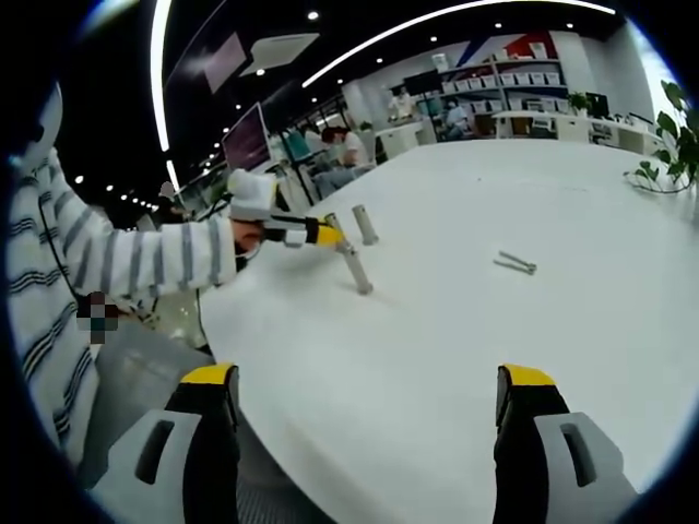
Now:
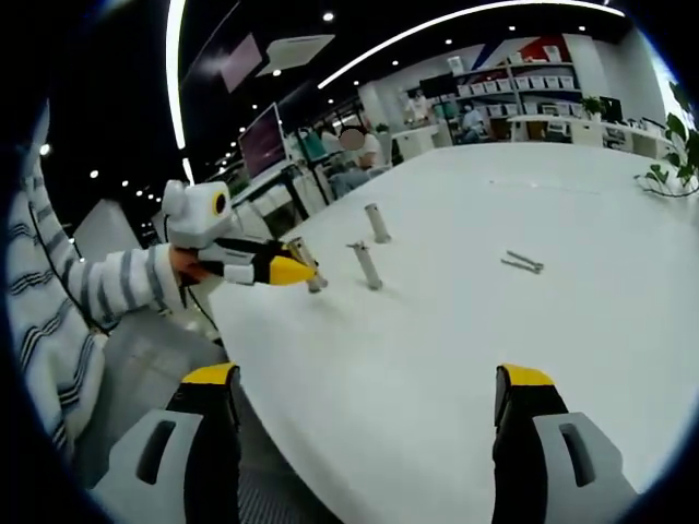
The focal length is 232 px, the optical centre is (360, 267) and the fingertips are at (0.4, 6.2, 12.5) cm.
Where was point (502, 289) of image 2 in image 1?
[495, 291]
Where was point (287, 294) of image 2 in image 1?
[276, 299]
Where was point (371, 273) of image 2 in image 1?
[361, 277]
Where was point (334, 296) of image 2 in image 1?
[323, 300]
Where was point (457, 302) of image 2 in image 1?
[450, 305]
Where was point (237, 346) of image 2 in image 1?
[226, 351]
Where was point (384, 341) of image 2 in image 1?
[378, 346]
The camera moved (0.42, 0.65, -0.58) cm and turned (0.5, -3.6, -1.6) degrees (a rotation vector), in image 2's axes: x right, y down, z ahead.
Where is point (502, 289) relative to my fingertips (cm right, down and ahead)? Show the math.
Match in image 1: (495, 291)
Lens distortion: too large to triangulate
Depth ~ 20.4 cm
Right of the camera ~ 14.4 cm
Down from the camera ~ 2.3 cm
Offset = (right, down, depth) - fingertips = (14.4, 2.3, 20.4) - (0.4, 6.2, 12.5) = (14.0, -3.9, 7.9) cm
Between the fingers? no
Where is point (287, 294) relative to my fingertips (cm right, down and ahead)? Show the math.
Match in image 1: (276, 299)
Lens distortion: small
Corrected for the turn = (276, 299) rotated by (-0.5, 3.6, 1.6) degrees = (291, 298)
Parallax in x = 291 - 287 = 4 px, too small to triangulate
Depth ~ 35.7 cm
Right of the camera ~ -11.7 cm
Down from the camera ~ 4.4 cm
Offset = (right, down, depth) - fingertips = (-11.7, 4.4, 35.7) - (0.4, 6.2, 12.5) = (-12.1, -1.8, 23.2) cm
Between the fingers? no
